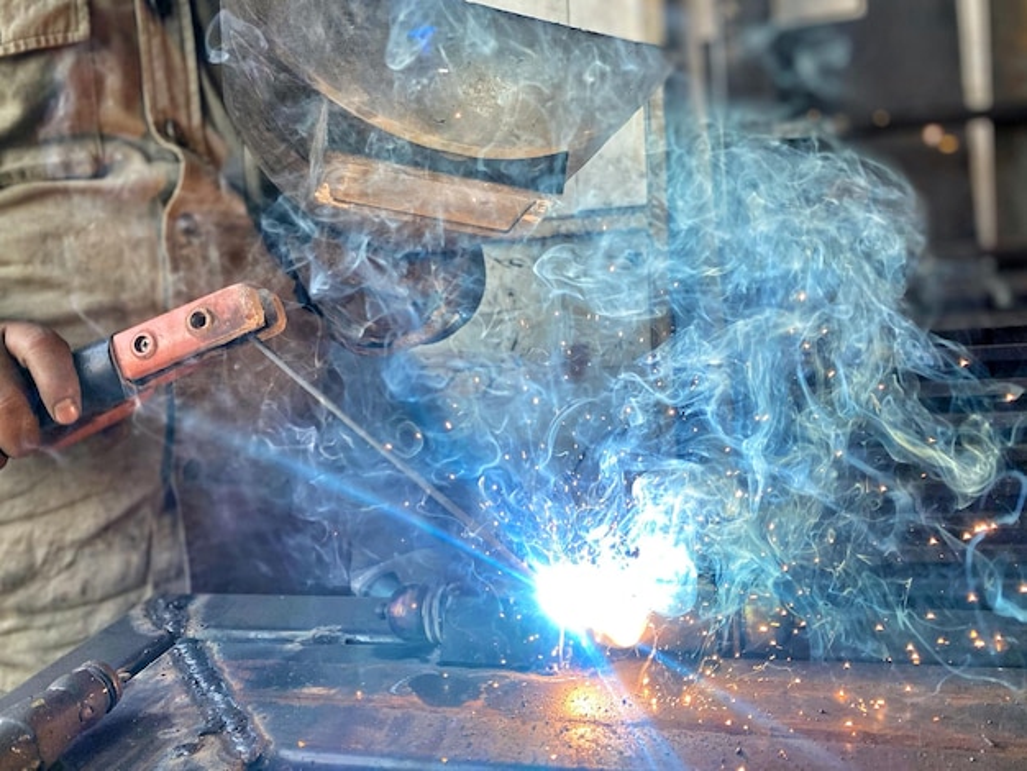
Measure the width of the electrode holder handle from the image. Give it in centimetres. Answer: 3.9
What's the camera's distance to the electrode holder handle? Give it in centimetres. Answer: 74.3
